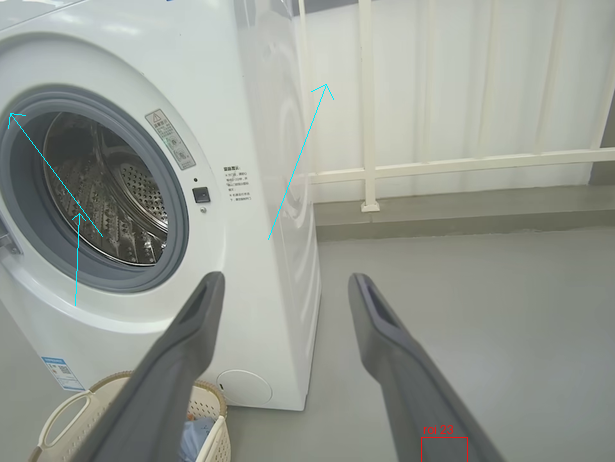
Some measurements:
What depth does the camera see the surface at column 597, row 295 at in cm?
About 81.6cm.
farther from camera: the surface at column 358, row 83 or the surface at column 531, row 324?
The surface at column 358, row 83.
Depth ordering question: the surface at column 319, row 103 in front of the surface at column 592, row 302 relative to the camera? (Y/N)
N.
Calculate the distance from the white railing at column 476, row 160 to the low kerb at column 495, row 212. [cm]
About 18.6cm.
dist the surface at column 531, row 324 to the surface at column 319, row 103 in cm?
About 87.1cm.
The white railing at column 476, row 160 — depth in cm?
About 112.0cm.
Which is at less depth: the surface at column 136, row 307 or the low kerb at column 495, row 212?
The surface at column 136, row 307.
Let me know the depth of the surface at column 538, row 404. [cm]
About 58.4cm.
